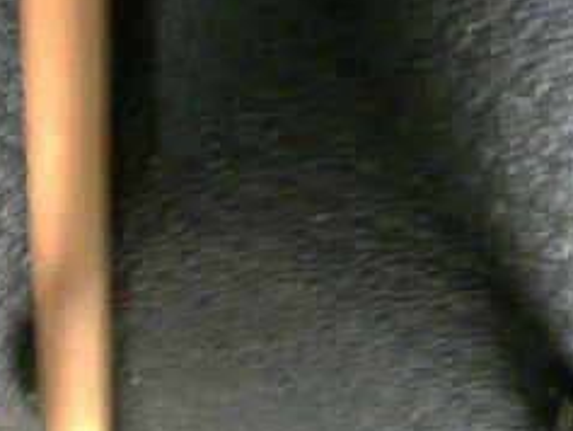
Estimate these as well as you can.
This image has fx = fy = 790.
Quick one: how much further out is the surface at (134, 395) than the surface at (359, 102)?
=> 0.022 metres
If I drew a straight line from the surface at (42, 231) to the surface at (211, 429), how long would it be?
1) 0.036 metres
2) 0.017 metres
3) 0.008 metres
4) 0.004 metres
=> 1)
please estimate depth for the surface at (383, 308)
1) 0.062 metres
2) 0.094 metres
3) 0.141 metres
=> 2)
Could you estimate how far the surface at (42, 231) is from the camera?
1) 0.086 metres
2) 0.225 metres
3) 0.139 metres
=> 1)
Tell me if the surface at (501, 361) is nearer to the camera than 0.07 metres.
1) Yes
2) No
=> 2)
